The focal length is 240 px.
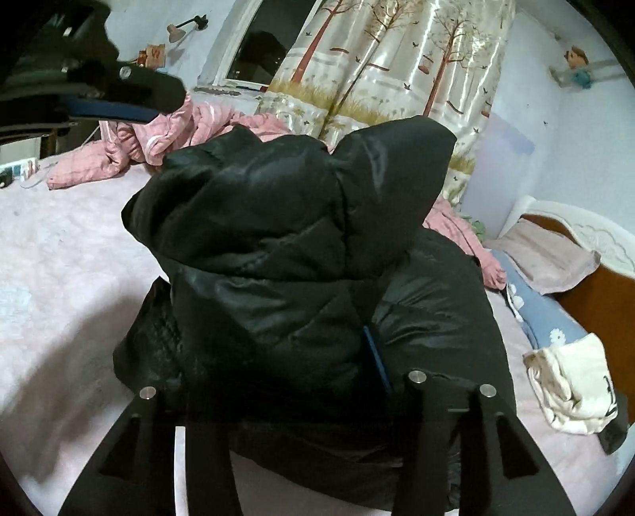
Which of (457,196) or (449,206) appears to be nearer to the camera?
(449,206)

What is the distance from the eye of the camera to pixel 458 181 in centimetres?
111.9

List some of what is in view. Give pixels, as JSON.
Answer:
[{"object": "black puffer jacket", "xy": [302, 278]}]

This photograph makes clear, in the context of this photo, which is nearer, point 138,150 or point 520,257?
point 138,150

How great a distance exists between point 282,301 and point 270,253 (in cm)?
1.7

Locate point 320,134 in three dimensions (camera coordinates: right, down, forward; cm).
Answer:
(1.7, -68.3, 111.9)

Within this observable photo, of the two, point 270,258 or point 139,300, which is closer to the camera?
point 270,258

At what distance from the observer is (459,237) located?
59.3 centimetres

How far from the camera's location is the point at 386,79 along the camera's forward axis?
35.27 inches

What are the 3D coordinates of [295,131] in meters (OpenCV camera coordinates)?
(-0.103, -0.667, 1.065)

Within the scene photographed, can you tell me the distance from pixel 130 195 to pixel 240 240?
1.496 feet

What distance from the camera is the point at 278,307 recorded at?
0.275 ft

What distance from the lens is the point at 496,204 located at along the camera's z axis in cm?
114.9

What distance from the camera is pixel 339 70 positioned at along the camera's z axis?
888 millimetres

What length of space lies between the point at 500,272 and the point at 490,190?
876mm

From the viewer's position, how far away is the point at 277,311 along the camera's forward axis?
0.274 feet

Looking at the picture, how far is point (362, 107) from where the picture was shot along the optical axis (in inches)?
39.37

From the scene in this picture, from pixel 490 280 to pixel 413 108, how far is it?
34.95 inches
